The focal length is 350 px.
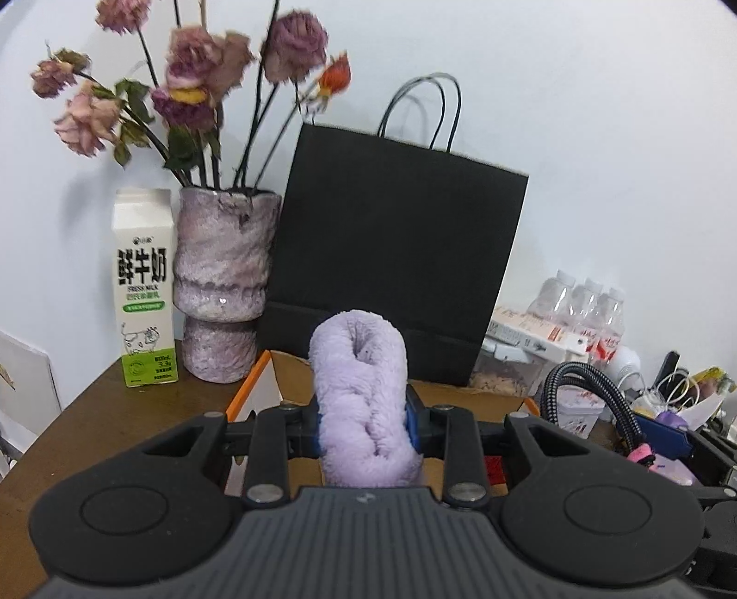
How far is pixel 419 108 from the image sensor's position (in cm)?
42.2

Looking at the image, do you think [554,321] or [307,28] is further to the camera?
[554,321]

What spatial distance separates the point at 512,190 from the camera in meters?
0.338

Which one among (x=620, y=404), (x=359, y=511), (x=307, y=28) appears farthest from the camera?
(x=307, y=28)

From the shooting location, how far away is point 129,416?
30.6 centimetres

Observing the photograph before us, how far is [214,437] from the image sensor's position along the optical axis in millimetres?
80

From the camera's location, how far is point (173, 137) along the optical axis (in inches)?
12.16

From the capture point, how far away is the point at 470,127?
42.9 cm

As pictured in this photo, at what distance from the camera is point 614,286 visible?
50.1 cm

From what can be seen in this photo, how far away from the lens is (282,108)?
16.39 inches

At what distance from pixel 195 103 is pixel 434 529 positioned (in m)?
0.318

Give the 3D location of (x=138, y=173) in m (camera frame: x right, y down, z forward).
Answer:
(-0.362, -0.200, 0.431)

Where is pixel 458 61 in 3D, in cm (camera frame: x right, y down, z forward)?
(12.9, -34.1, 39.7)

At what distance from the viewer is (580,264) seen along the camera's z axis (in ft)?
1.608

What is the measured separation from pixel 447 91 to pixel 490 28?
142 mm

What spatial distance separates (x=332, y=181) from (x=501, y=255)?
0.655ft

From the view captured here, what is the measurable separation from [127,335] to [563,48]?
29.23 inches

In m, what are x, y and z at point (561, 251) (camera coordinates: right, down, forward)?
(0.306, -0.077, 0.484)

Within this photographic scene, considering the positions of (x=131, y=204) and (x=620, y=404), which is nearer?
(x=620, y=404)

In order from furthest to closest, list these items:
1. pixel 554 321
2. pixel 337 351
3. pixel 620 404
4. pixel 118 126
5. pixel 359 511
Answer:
pixel 554 321
pixel 118 126
pixel 620 404
pixel 337 351
pixel 359 511

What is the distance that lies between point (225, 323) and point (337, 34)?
16.71 inches

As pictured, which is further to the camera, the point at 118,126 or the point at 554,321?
the point at 554,321

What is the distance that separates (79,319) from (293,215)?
0.521m
